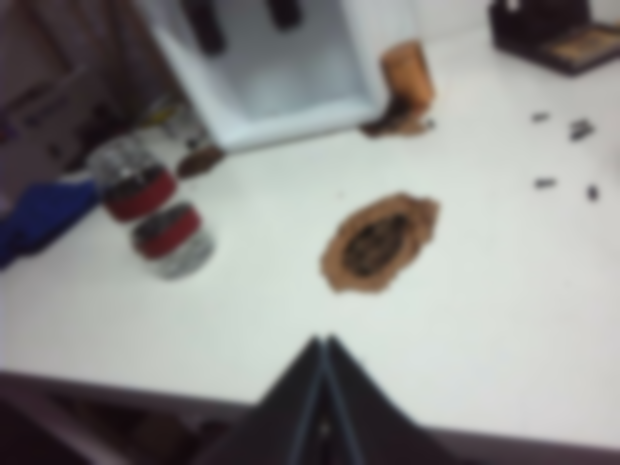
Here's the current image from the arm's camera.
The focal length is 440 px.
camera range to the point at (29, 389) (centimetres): 42.3
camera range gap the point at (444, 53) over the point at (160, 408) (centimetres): 30.5
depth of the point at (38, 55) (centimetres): 238.7
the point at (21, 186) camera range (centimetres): 206.5
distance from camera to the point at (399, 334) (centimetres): 28.0
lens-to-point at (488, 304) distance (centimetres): 27.3
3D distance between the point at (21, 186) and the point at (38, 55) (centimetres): 81.8
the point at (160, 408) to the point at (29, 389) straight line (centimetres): 19.4
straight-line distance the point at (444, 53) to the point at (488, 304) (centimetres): 46.7
